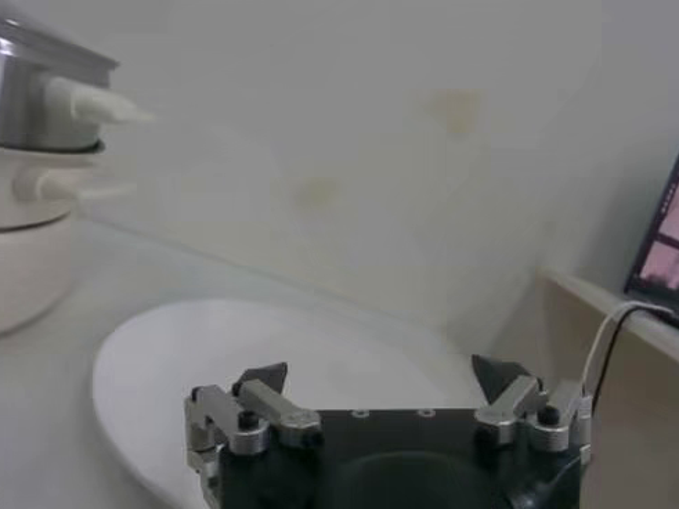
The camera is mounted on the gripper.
depth reading for pixel (592, 103) = 0.668 m
distance from camera to pixel (183, 136) = 0.658 m
farther of pixel (278, 184) and pixel (132, 436) = pixel (278, 184)
pixel (231, 295) z distance from camera = 0.579 m
pixel (278, 184) ↔ pixel (627, 104) distance = 0.541 m
Distance (pixel (289, 22), pixel (132, 436)) = 0.558 m
measured depth of pixel (289, 22) = 0.632 m
distance from camera to pixel (627, 104) = 0.670 m
